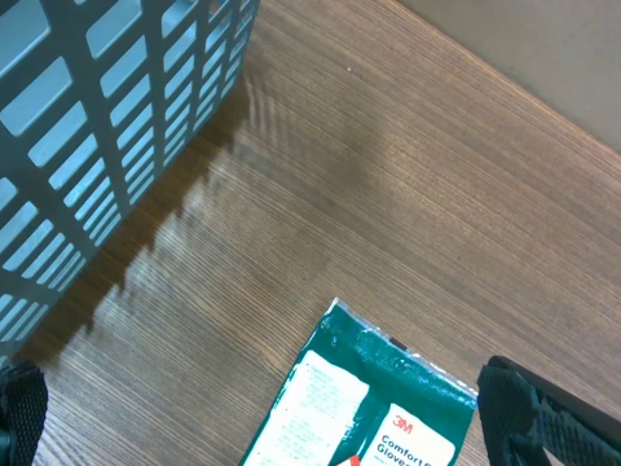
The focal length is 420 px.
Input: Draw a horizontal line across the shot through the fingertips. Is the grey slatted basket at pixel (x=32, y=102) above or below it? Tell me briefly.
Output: In the shot, the grey slatted basket at pixel (x=32, y=102) is above the fingertips.
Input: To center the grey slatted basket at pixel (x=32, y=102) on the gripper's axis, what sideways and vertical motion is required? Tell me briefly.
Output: You'd move 0.071 meters to the left and 0.052 meters up.
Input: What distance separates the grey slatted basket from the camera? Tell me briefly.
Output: It's roughly 0.127 meters from the lens.
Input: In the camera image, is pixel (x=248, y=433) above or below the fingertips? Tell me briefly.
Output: In the camera image, pixel (x=248, y=433) is below the fingertips.
